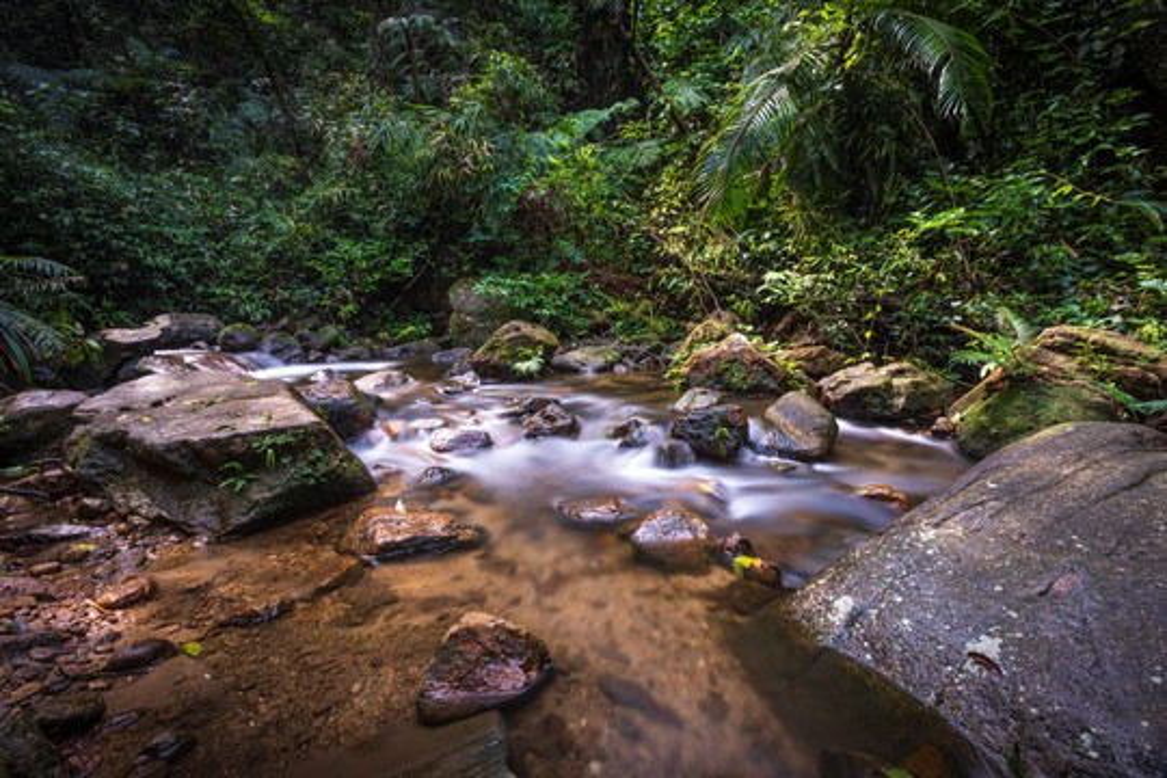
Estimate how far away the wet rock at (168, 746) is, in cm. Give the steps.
Opposite edges: (146, 744), (193, 746)
True size ≈ 13.3 cm
Size in the image = √((193 - 146)² + (746 - 744)²) = 47 px
Focal length ≈ 450 px
Distance = focal length × true size / size in the image = 450 × 13.3 / 47 = 127.3 cm
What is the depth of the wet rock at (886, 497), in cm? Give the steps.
Opposite edges: (855, 488), (910, 502)
True size ≈ 36.2 cm
Size in the image = √((910 - 855)² + (502 - 488)²) = 57 px
Distance = focal length × true size / size in the image = 450 × 36.2 / 57 = 285.8 cm
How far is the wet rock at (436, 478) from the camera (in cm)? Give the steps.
Opposite edges: (416, 482), (461, 475)
True size ≈ 34.7 cm
Size in the image = √((461 - 416)² + (482 - 475)²) = 46 px
Distance = focal length × true size / size in the image = 450 × 34.7 / 46 = 339.5 cm
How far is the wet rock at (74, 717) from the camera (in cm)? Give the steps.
Opposite edges: (36, 722), (105, 703)
True size ≈ 20.9 cm
Size in the image = √((105 - 36)² + (722 - 703)²) = 72 px
Distance = focal length × true size / size in the image = 450 × 20.9 / 72 = 130.6 cm
